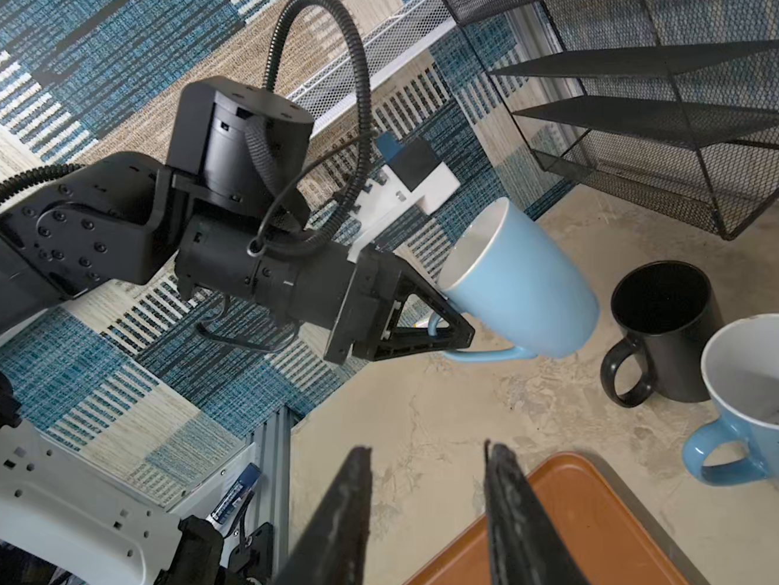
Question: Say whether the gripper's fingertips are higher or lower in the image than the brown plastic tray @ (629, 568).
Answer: In the image, the gripper's fingertips appear higher than the brown plastic tray @ (629, 568).

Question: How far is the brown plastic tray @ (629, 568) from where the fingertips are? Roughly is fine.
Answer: That's about 32 cm.

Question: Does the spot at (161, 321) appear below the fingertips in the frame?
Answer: No.

